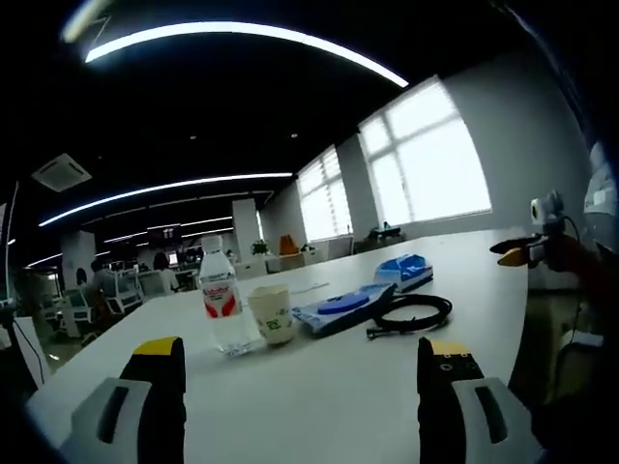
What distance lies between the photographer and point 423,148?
2.11 meters

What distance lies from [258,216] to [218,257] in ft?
20.04

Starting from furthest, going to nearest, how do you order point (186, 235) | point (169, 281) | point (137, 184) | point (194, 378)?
1. point (186, 235)
2. point (137, 184)
3. point (169, 281)
4. point (194, 378)

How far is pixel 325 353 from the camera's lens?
0.24 metres

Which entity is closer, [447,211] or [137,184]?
[447,211]

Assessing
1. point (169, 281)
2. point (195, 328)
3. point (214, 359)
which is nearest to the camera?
point (214, 359)

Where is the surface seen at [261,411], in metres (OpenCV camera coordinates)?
(-0.040, 0.153, 0.141)

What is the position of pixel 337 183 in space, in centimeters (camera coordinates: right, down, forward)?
(64.7, -127.0, 397.1)

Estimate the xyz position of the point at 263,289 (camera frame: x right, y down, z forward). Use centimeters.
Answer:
(-7.0, 7.3, 33.8)

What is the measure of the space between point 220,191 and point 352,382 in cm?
569.0

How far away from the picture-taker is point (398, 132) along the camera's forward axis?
7.830 feet

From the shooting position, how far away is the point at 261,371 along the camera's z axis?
216 mm

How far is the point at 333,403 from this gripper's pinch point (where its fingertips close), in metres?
0.10

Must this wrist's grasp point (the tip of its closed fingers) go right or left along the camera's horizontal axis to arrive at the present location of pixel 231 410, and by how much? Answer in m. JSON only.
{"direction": "left", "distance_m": 0.068}

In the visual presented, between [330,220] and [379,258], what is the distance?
134.61 inches

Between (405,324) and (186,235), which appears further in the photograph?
(186,235)

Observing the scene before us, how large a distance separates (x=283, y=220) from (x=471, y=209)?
5.06 metres

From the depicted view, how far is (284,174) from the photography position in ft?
16.14

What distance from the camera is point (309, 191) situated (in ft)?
16.46

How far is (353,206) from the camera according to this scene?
3.57m

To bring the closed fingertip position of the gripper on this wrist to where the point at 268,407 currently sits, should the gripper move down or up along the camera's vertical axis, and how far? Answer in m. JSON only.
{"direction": "down", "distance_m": 0.101}

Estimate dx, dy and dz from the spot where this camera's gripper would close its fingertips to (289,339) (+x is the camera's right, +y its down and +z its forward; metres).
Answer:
(-0.021, 0.095, 0.172)

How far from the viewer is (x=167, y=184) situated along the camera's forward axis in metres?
3.44

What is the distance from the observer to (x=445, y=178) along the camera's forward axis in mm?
1938

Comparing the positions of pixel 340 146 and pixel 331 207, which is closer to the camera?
pixel 340 146

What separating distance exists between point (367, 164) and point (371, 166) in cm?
8.7

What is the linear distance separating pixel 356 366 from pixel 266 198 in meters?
6.18
